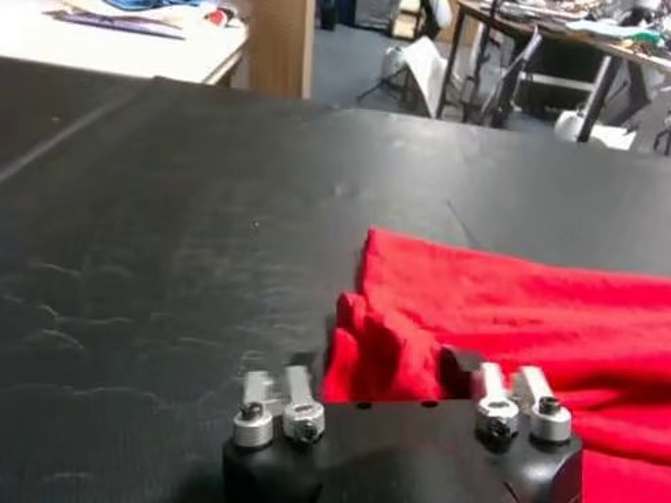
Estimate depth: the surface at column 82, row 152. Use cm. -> 38.1 centimetres.
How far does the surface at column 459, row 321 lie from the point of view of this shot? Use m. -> 0.245 metres.
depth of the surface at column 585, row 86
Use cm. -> 352.2 centimetres.
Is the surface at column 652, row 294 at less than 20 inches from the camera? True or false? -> True.
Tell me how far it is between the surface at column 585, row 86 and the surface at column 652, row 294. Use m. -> 3.982 metres.
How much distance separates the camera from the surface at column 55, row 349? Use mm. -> 217 millimetres.
